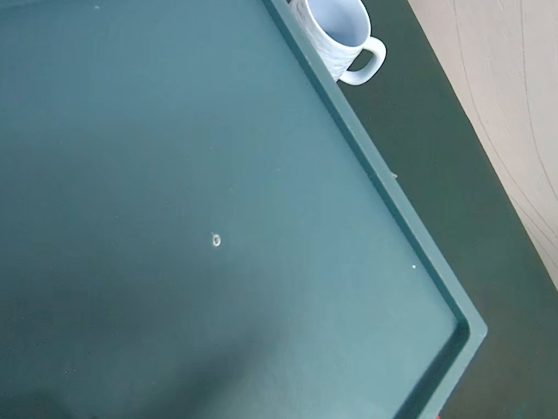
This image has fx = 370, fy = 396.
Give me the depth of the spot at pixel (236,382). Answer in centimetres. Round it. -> 12 cm
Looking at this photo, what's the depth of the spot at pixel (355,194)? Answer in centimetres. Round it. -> 17 cm
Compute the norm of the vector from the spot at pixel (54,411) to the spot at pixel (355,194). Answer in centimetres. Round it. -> 13 cm
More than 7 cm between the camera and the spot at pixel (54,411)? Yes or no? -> yes
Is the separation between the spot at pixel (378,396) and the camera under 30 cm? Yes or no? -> yes
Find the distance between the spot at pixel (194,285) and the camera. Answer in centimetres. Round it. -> 12 cm
